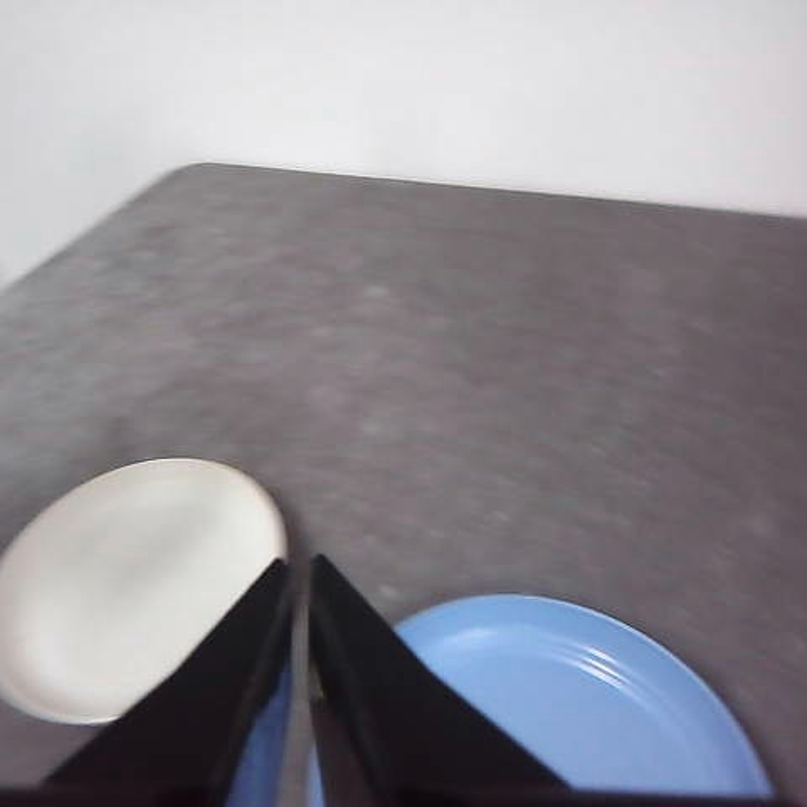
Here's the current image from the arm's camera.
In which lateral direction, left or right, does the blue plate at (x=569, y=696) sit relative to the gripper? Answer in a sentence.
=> In this image, the blue plate at (x=569, y=696) sits on the gripper's right.
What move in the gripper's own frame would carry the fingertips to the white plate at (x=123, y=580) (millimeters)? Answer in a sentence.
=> The hand-frame displacement from the fingertips to the white plate at (x=123, y=580) is 116 mm left, 226 mm down and 329 mm forward.
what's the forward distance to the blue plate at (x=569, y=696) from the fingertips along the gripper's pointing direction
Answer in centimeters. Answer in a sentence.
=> The forward offset of the blue plate at (x=569, y=696) from the gripper's fingertips along the gripper's pointing direction is 20.6 cm.
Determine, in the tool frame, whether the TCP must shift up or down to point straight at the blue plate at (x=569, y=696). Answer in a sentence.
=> In the gripper's frame, the vertical direction toward the blue plate at (x=569, y=696) is down.
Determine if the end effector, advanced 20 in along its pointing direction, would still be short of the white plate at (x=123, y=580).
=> no
